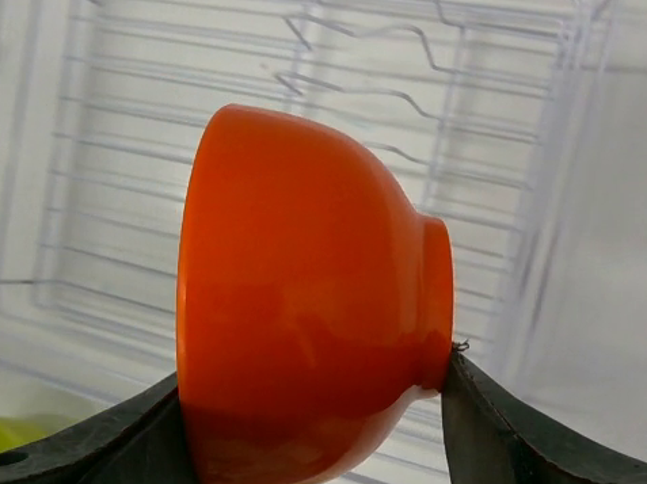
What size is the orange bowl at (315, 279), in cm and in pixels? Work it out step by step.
Real size ≈ 8.6 cm
Opposite edges: (314, 122), (314, 483)
Size in the image = 483 - 122 = 361 px
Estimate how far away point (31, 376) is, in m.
0.465
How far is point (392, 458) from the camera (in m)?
0.397
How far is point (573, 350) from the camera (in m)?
0.363
